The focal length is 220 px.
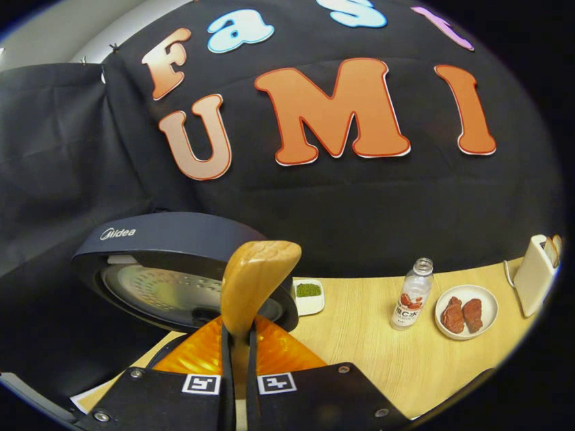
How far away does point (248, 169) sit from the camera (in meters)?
0.57

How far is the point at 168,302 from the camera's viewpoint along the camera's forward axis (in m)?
0.20

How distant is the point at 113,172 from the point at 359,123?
2.597 ft

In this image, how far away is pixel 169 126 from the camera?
55.0 centimetres

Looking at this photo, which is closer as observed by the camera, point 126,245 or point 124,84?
point 126,245

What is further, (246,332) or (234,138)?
(234,138)

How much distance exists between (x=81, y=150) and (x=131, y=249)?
83.3 cm

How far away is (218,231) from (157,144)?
0.64 metres

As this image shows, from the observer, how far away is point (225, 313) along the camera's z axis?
10.4 centimetres

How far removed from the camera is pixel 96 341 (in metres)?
0.55

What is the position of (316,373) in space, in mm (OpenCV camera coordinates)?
(17, 71, 66)

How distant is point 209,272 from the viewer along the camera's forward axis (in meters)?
0.12

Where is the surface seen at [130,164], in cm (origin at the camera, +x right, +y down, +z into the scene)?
(-52.2, -20.2, 58.6)

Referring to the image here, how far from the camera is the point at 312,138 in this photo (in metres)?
0.52

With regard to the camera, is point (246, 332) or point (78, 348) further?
point (78, 348)

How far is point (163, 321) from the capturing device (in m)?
0.22

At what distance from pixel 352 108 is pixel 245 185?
370mm

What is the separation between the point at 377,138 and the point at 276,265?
502 mm

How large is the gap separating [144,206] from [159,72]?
52.8 cm

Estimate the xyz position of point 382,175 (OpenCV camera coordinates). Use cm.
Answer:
(24.4, -11.1, 50.9)

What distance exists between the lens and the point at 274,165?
55.8 centimetres
